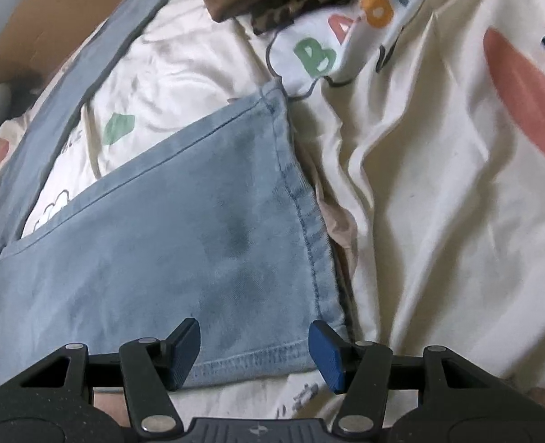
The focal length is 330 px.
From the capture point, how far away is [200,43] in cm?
30.8

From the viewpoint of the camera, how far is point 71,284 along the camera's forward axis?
346mm

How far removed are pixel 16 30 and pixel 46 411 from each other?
907 mm

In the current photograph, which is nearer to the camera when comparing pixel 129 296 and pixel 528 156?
pixel 528 156

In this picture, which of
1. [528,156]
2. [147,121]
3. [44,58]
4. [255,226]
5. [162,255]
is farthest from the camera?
[44,58]

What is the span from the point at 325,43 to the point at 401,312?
201 mm

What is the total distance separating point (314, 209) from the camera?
0.670ft

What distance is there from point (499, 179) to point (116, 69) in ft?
1.60

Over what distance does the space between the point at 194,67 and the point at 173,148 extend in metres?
0.09

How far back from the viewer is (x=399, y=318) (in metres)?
0.17

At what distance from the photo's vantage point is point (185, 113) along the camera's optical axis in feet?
0.97

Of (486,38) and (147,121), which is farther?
(147,121)

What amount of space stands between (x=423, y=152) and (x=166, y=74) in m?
0.28

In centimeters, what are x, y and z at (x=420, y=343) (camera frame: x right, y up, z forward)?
(8.0, -6.4, 16.0)

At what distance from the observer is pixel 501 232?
0.482 feet

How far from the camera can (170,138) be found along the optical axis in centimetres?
28.9

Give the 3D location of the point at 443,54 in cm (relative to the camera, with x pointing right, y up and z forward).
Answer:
(11.1, 11.0, 17.8)

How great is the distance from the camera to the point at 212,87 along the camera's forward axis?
0.28m

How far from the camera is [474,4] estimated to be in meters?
0.17

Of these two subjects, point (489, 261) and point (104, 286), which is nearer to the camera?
point (489, 261)

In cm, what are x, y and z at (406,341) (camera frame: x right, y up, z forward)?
(7.3, -6.4, 16.4)

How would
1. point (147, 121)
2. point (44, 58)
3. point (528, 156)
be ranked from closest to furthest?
point (528, 156), point (147, 121), point (44, 58)

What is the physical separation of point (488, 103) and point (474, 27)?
0.195 feet
